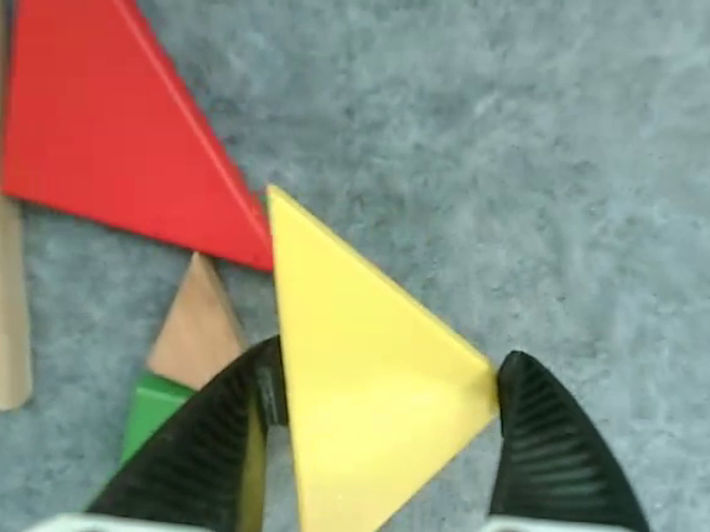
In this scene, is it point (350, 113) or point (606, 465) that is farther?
point (350, 113)

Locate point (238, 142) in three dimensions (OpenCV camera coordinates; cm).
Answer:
(-2.8, -2.9, 13.2)

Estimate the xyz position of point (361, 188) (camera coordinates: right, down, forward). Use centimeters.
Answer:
(0.2, -1.9, 13.6)

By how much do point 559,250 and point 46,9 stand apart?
127 millimetres

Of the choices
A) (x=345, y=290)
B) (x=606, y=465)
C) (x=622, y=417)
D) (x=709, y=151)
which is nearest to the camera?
(x=606, y=465)

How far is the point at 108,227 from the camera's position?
0.458ft

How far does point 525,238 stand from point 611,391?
51 millimetres

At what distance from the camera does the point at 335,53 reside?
0.126 metres

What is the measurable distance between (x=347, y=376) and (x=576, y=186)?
73 mm

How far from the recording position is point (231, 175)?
4.98 inches

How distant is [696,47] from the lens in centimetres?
12.5

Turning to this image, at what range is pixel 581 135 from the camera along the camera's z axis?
132mm

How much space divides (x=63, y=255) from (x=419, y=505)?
120 millimetres

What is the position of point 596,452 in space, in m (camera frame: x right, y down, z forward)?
(0.039, 0.030, 0.090)

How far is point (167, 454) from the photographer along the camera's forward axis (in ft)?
0.286

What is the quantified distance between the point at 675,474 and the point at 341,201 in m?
0.125

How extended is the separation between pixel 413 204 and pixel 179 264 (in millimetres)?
61

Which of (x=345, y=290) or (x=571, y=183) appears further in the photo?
(x=571, y=183)

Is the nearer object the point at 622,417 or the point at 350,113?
the point at 350,113

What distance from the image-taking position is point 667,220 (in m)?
0.138

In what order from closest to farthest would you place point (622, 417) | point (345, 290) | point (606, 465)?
point (606, 465)
point (345, 290)
point (622, 417)

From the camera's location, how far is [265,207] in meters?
0.136

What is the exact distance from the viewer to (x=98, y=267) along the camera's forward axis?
0.470ft
